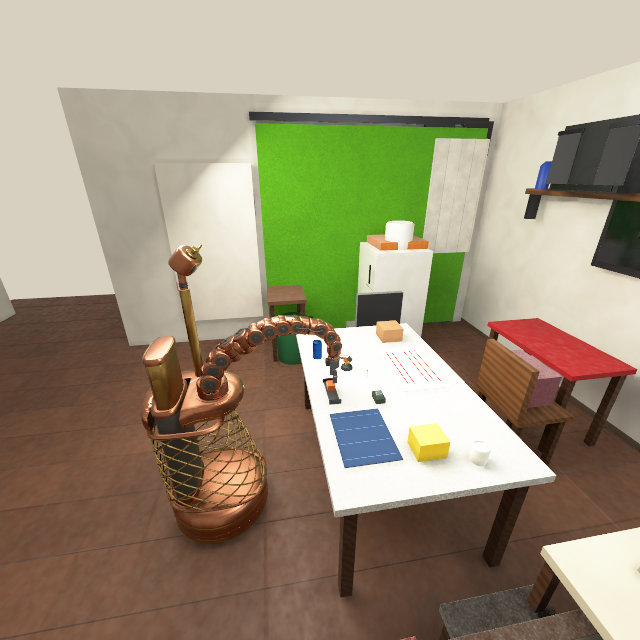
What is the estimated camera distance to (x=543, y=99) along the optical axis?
297.9cm

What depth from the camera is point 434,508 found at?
198.2cm

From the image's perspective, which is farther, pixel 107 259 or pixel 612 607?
pixel 107 259

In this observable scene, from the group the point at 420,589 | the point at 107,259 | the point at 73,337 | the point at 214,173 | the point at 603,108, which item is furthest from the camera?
the point at 73,337

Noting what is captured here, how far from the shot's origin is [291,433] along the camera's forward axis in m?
2.562

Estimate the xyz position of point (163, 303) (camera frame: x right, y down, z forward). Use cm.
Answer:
(-183.5, -19.3, 374.9)

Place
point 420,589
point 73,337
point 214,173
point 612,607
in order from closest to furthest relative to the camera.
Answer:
point 612,607 → point 420,589 → point 214,173 → point 73,337

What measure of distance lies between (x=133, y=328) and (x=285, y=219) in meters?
2.223

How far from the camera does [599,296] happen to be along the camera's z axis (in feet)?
8.518

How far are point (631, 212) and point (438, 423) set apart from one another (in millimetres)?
2101

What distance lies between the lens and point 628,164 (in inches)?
79.35

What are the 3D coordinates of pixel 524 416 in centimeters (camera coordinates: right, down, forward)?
(129.2, 61.0, 202.0)

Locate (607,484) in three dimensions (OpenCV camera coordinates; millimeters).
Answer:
(1918, 1097, 2133)

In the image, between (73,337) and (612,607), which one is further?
(73,337)

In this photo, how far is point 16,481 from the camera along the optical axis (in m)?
2.164

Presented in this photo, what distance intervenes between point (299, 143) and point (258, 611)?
3616 mm

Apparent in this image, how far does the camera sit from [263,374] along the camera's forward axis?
10.909 ft

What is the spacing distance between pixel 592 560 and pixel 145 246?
4.008 meters

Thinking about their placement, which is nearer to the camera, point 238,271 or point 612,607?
point 612,607

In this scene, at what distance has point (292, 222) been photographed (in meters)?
3.548

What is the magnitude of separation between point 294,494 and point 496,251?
3.378 meters

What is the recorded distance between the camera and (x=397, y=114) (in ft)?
10.980

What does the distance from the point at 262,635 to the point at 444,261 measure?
12.622 feet
